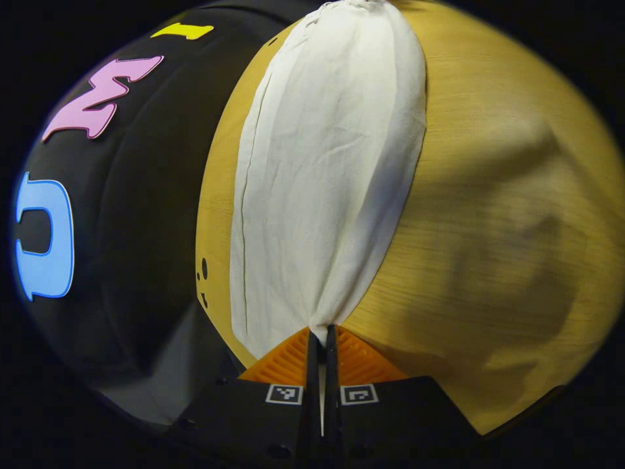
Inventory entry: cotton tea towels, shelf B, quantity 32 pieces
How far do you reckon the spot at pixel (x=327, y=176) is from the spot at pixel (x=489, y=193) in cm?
10 cm
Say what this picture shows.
Your gripper is pinching the end of a pale piece of cloth on a wooden surface, next to something black with colourful letters on it.
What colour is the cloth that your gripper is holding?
White or off-white
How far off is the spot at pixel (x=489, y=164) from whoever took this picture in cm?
6 cm
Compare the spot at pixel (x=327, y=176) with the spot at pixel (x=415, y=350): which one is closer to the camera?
the spot at pixel (x=415, y=350)
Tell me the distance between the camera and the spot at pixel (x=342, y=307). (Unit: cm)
12 cm
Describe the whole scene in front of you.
A length of pale fabric lies across a light wooden surface, with its near end gathered between your gripper's fingers. To the left is a black area with large letters in yellow, pink and blue. Shadows fall across the wood on the right, and the edges of the round fisheye view are dark.
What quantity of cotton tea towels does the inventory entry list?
32 pieces
